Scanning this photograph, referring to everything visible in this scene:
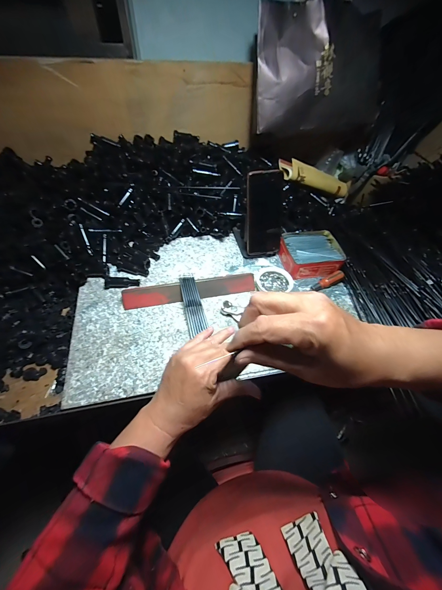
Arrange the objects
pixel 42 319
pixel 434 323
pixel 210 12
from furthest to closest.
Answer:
pixel 210 12 → pixel 42 319 → pixel 434 323

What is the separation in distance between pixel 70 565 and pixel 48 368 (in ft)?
0.96

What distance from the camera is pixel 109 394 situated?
0.38 metres

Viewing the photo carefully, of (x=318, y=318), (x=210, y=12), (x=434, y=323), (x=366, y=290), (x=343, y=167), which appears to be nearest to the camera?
(x=318, y=318)

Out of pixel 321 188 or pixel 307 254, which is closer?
pixel 307 254

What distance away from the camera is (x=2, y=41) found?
64.1cm

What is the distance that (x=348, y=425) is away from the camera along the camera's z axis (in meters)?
0.88

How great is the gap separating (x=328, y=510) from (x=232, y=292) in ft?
1.15

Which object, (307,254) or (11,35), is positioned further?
(11,35)

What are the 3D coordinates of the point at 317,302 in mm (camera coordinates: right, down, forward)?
(71, 5, 183)

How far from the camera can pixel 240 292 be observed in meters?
0.51

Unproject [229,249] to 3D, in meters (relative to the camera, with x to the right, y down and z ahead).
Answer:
(0.020, -0.110, 0.592)

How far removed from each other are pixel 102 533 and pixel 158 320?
0.957ft

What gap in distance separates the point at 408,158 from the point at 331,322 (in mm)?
831

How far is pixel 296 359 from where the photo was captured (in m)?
0.19

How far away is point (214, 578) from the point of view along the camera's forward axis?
0.698 feet

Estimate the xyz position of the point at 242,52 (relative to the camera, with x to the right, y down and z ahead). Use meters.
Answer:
(0.055, -0.617, 0.630)

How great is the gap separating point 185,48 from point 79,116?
0.996 feet

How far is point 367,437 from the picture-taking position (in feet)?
2.76

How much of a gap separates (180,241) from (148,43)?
451mm

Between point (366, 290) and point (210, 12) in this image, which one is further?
point (210, 12)

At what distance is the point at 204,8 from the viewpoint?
57.0 centimetres

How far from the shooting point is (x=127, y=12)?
1.749 feet
